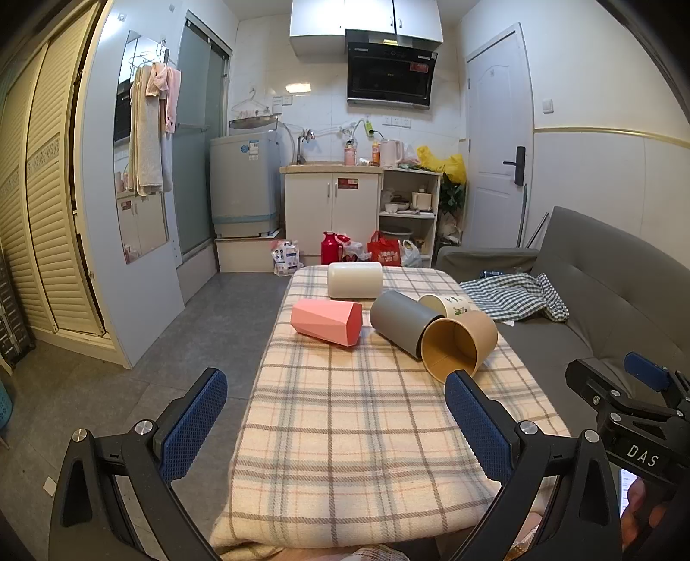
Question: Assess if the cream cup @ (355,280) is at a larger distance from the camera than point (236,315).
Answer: no

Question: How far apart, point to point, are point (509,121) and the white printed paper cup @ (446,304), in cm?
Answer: 173.1cm

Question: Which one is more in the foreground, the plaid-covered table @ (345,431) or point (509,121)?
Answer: the plaid-covered table @ (345,431)

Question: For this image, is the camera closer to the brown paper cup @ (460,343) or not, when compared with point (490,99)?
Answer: yes

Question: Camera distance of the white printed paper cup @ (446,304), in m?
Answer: 0.378m

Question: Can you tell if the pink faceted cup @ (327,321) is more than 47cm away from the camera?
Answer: no

